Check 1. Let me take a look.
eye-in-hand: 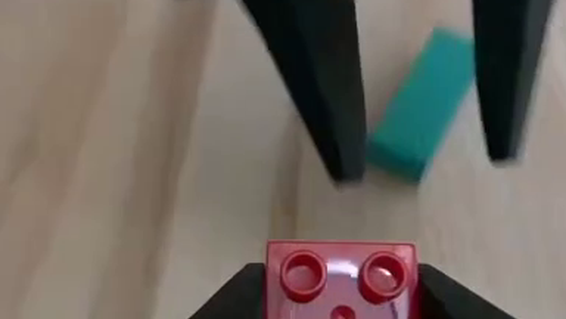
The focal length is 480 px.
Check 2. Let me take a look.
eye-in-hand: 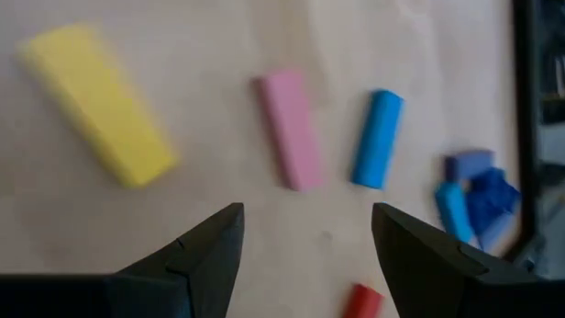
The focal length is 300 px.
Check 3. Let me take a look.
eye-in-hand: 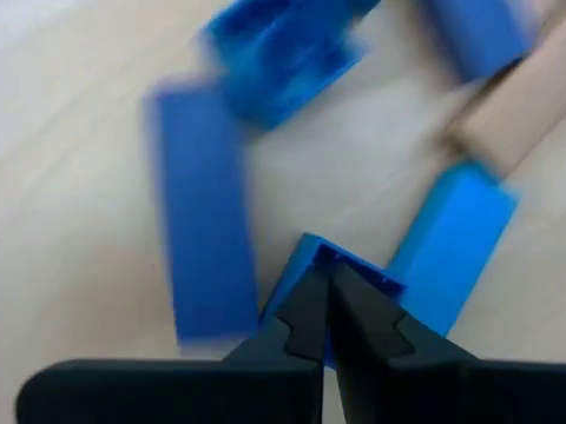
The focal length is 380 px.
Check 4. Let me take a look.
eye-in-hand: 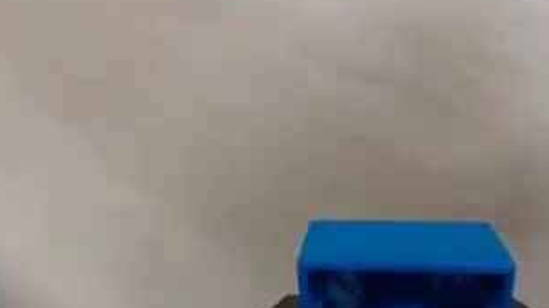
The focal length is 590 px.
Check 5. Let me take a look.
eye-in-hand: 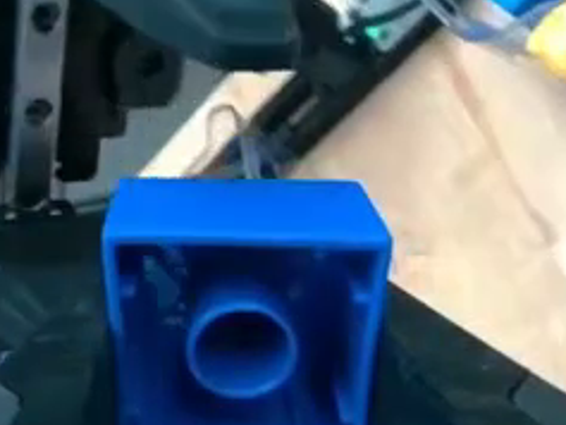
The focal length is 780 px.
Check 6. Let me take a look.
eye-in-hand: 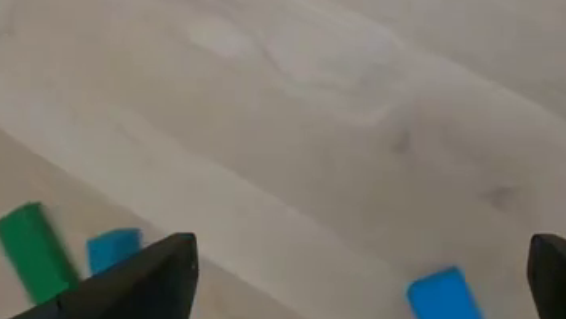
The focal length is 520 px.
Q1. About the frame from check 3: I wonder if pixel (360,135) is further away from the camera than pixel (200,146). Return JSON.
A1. {"estimate": true}

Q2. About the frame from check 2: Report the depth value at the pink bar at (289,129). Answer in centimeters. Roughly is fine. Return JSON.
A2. {"estimate_cm": 18}

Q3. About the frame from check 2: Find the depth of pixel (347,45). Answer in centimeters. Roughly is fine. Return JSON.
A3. {"estimate_cm": 22}

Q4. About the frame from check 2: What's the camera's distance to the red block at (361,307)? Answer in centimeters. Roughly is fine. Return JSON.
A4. {"estimate_cm": 24}

